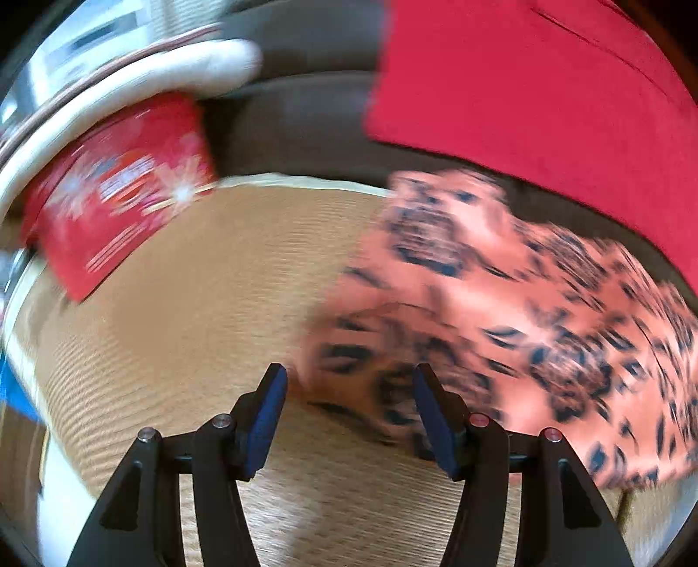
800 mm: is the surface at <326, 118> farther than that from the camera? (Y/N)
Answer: N
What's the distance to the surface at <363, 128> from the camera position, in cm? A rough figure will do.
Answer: ~33 cm
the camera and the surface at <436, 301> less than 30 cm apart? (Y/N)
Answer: Y
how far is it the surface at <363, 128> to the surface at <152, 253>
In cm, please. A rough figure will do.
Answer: ~34 cm
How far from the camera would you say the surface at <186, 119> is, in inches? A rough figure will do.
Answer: ~12 in
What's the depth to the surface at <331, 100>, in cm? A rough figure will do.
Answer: ~32 cm
